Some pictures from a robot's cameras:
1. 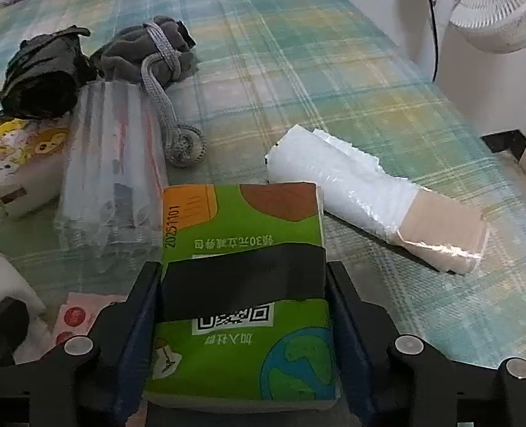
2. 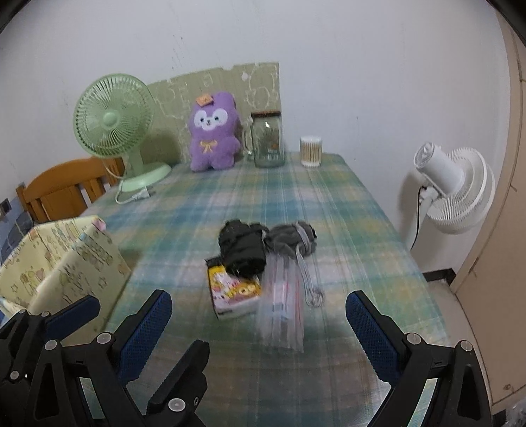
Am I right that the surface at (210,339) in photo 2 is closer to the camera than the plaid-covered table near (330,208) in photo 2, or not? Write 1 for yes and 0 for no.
1
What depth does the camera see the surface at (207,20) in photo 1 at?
27.7cm from the camera.
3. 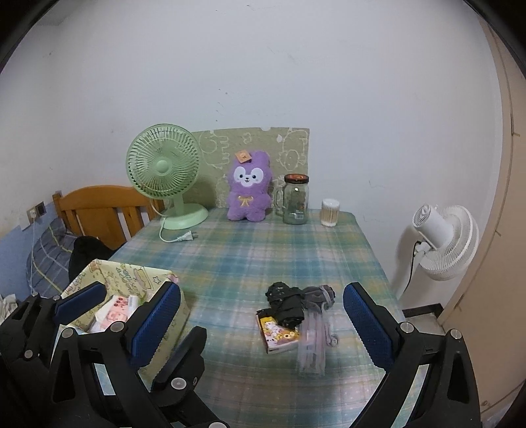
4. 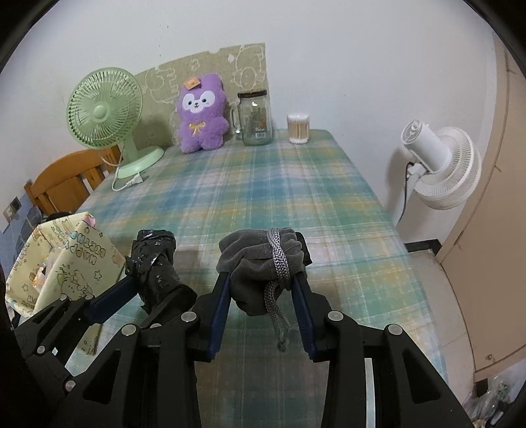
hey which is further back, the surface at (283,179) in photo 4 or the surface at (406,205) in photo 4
I think the surface at (406,205) in photo 4.
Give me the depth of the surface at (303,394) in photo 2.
12.7cm from the camera.
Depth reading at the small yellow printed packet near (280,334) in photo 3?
26.3cm or so.
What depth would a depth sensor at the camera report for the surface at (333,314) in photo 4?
The surface at (333,314) in photo 4 sits about 7.7cm away.
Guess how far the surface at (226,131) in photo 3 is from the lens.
The camera is 60.8cm from the surface at (226,131) in photo 3.
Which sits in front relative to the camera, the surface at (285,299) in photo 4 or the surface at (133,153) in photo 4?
The surface at (285,299) in photo 4.
